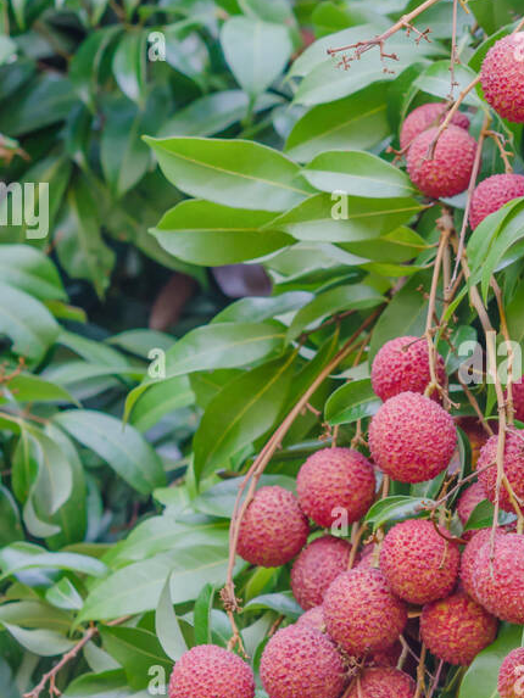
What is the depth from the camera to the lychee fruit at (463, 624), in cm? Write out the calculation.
Opposite edges: (424, 606), (479, 653)
Actual size across the line of sight ≈ 2.7 cm
Apparent size = √((479 − 424)² + (653 − 606)²) = 72 px
Focal length ≈ 5040 px
Distance from the camera = focal length × actual size / apparent size = 5040 × 2.7 / 72 = 189.0 cm
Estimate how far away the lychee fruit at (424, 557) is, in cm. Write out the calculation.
Opposite edges: (419, 518), (419, 606)
Actual size across the line of sight ≈ 3.2 cm
Apparent size = 606 − 518 = 88 px
Distance from the camera = focal length × actual size / apparent size = 5040 × 3.2 / 88 = 183.3 cm
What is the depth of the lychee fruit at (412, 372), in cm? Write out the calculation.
Opposite edges: (370, 370), (445, 370)
Actual size across the line of sight ≈ 2.8 cm
Apparent size = 445 − 370 = 75 px
Distance from the camera = focal length × actual size / apparent size = 5040 × 2.8 / 75 = 188.2 cm
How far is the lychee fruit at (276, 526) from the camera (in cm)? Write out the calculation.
Opposite edges: (272, 485), (272, 567)
Actual size across the line of sight ≈ 3.1 cm
Apparent size = 567 − 485 = 82 px
Distance from the camera = focal length × actual size / apparent size = 5040 × 3.1 / 82 = 190.5 cm
